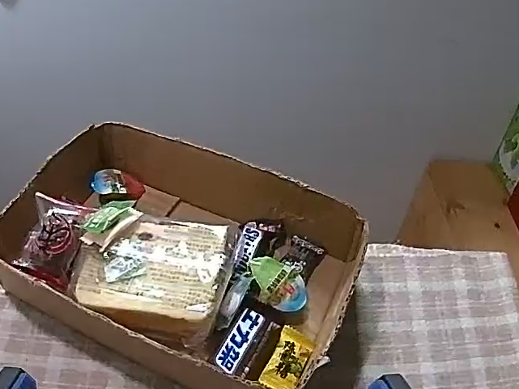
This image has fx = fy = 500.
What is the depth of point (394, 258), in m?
0.420
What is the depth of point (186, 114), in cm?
83.0
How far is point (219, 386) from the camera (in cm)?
31.1
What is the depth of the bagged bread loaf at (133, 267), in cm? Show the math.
Real span ≈ 11.2 cm
Opposite edges: (80, 253), (224, 291)
Span in pixels = √((224 - 80)² + (291 - 253)²) = 149 px
Depth = focal length · real span / span in pixels = 500 · 11.2 / 149 = 37.6 cm
